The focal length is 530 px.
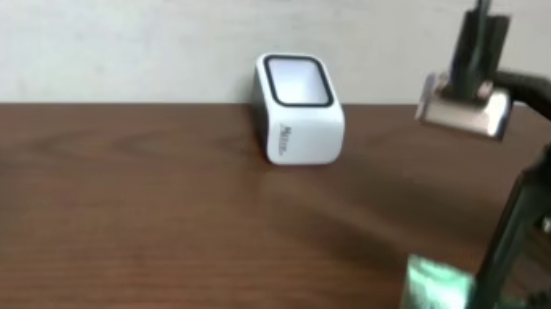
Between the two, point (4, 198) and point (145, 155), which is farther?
point (145, 155)

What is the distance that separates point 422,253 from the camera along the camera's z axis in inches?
19.72

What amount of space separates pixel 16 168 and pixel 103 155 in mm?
87

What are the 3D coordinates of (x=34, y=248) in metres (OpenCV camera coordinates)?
(-0.201, 0.079, 0.429)

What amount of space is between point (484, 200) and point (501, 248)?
0.39 metres

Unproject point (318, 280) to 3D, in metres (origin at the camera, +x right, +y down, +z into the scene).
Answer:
(0.037, 0.109, 0.448)

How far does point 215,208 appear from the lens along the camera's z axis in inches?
20.14

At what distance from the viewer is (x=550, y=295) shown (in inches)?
8.91

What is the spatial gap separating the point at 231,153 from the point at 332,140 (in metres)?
0.12

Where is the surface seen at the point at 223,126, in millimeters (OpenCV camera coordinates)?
(-65, -34, 652)

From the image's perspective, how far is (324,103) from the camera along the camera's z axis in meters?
0.59

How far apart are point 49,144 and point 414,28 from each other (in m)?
0.49

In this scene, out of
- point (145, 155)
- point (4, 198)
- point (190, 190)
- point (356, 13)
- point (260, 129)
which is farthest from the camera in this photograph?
point (356, 13)

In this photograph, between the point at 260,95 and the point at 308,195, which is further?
the point at 260,95

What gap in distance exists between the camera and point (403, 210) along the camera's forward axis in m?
0.56

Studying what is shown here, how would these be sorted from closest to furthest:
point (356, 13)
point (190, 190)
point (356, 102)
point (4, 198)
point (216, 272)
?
point (216, 272) < point (4, 198) < point (190, 190) < point (356, 13) < point (356, 102)

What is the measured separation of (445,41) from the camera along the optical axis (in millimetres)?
741

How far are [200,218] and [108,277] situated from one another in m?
0.11

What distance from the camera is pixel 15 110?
2.005 feet

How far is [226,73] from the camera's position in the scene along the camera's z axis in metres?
0.68

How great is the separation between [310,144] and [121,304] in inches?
10.80

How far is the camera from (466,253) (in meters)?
0.51
